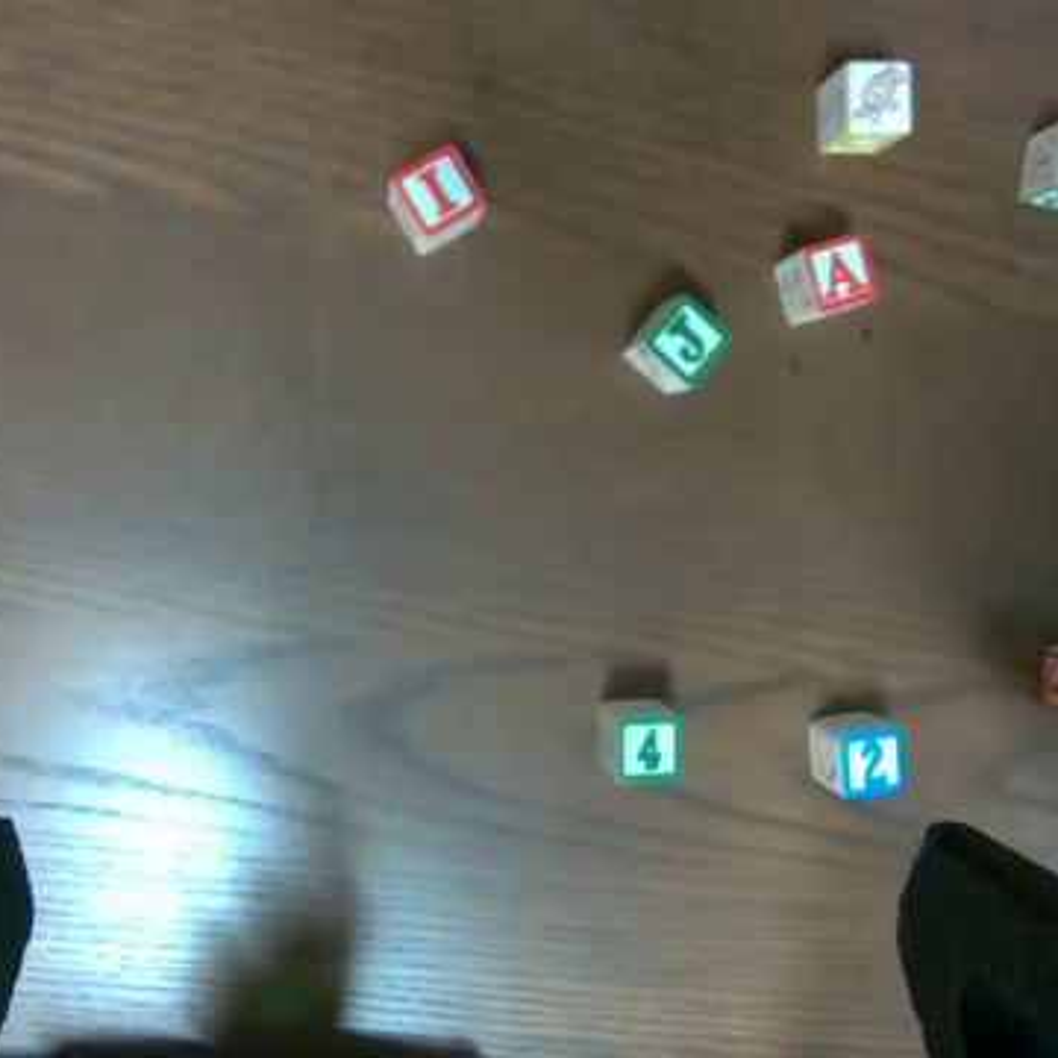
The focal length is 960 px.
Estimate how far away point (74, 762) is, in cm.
41.9
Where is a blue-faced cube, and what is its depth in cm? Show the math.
Position in the image: (856, 739)
Edges: (812, 755), (903, 755)
Apparent span = 903 − 812 = 91 px
Physical span ≈ 3.9 cm
Distance = focal length × physical span ÷ apparent span = 960 × 3.9 ÷ 91 = 41.1 cm
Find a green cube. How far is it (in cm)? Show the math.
Position in the image: (680, 342)
Edges: (650, 377), (706, 313)
Apparent span = √((706 − 650)² + (377 − 313)²) = 85 px
Physical span ≈ 3.6 cm
Distance = focal length × physical span ÷ apparent span = 960 × 3.6 ÷ 85 = 40.7 cm
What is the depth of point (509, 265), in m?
0.429
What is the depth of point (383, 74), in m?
0.419
